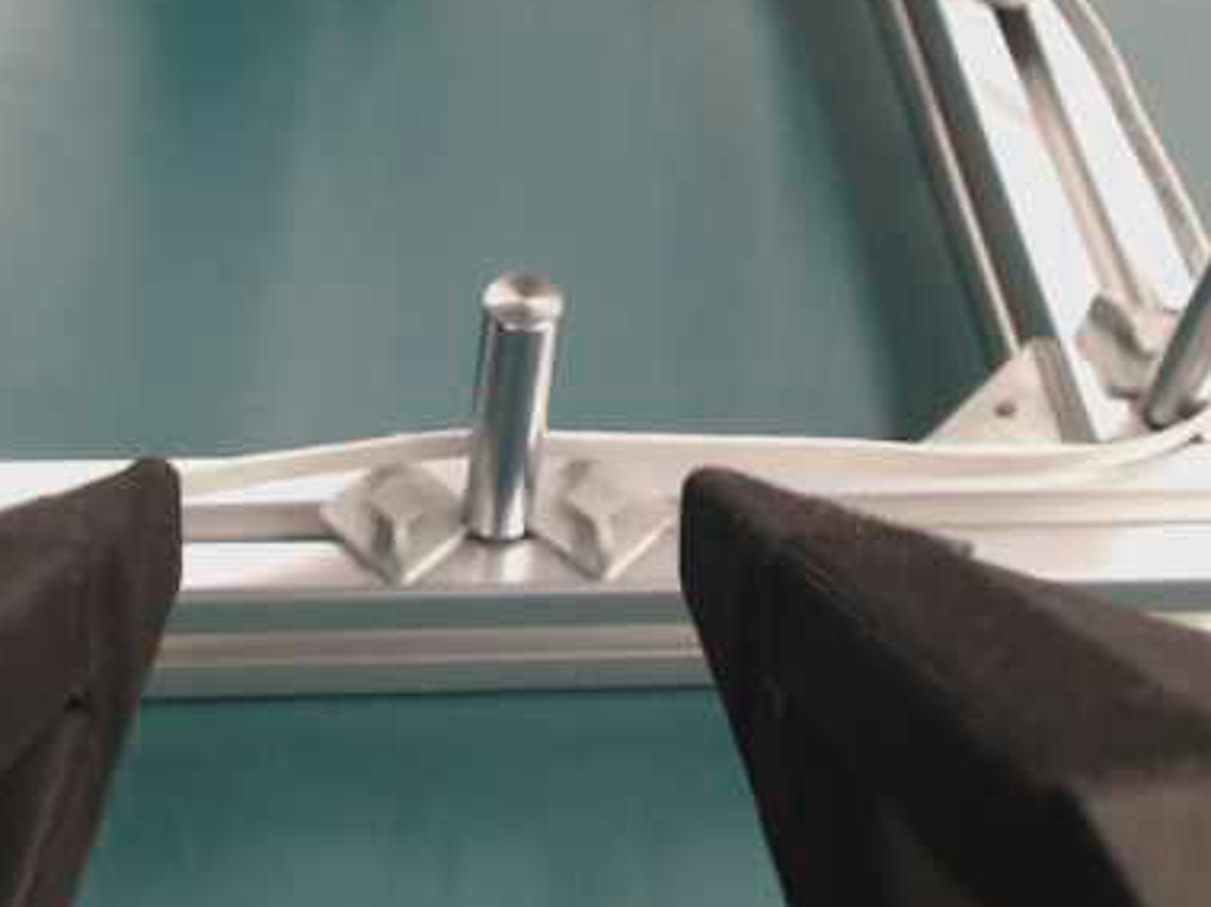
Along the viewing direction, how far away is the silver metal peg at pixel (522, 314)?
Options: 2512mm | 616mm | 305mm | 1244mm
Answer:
305mm
